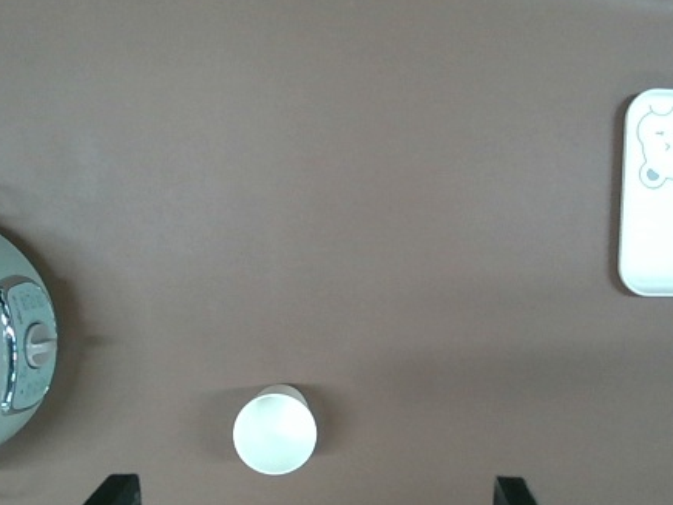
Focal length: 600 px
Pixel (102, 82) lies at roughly 62.2 centimeters from the camera.
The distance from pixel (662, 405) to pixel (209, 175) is 55.7 centimeters.
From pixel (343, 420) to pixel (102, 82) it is 43.0 centimeters.
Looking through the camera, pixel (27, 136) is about 62.0 centimeters away.
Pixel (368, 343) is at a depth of 63.5 centimeters.
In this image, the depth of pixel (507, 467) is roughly 64.2 centimeters.
